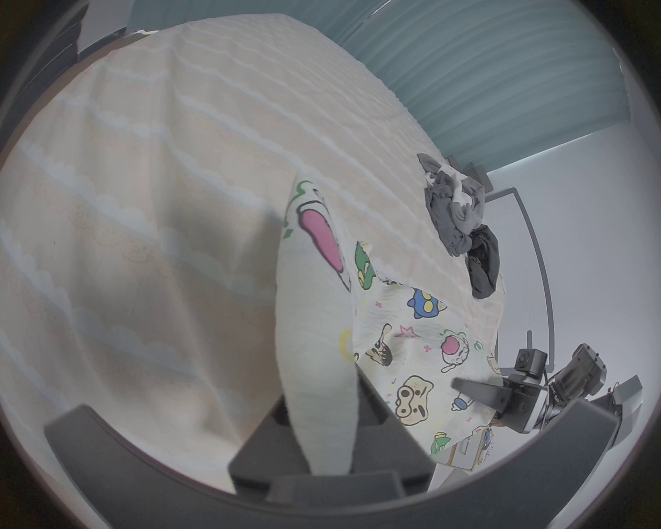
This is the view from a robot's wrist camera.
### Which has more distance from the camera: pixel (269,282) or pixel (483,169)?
Pixel (483,169)

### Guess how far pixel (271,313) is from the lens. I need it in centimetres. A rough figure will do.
~14cm

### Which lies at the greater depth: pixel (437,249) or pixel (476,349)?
Pixel (437,249)

